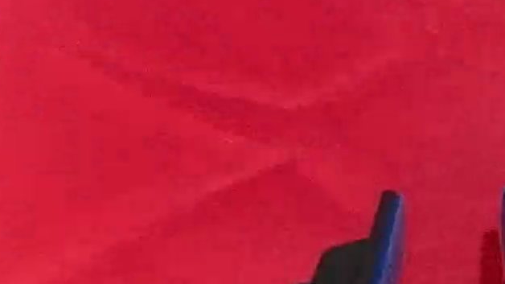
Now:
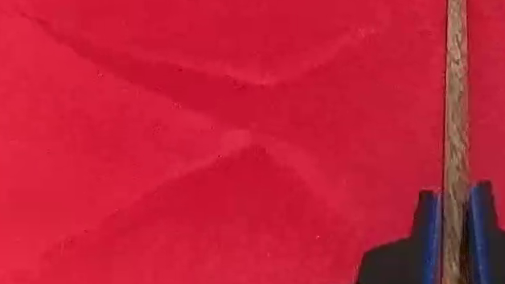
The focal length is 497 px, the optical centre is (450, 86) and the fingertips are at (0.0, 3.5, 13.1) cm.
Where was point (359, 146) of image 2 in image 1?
[382, 160]
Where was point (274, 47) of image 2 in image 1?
[298, 71]
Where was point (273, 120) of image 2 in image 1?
[300, 137]
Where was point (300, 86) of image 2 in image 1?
[323, 106]
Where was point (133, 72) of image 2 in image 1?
[164, 94]
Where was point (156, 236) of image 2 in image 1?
[193, 246]
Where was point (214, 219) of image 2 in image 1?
[249, 229]
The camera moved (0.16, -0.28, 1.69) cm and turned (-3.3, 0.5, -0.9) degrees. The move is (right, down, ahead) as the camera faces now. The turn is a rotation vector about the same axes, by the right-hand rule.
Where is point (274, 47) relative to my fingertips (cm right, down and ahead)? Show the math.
Same point in image 1: (298, 71)
Lens distortion: too large to triangulate
Estimated depth: about 16.1 cm
Right of the camera: about -6.0 cm
Down from the camera: about -1.3 cm
Offset = (right, down, depth) - fingertips = (-6.0, -1.3, 16.1) - (0.0, 3.5, 13.1) = (-6.0, -4.8, 3.0) cm
If I closed now, would that point be between the fingertips? no
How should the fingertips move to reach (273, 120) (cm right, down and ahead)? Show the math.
Same point in image 1: (300, 137)
Lens distortion: too large to triangulate
Estimated depth: about 14.5 cm
Right of the camera: about -5.4 cm
Down from the camera: about 1.0 cm
Offset = (right, down, depth) - fingertips = (-5.4, 1.0, 14.5) - (0.0, 3.5, 13.1) = (-5.4, -2.5, 1.4) cm
If I closed now, would that point be between the fingertips? no
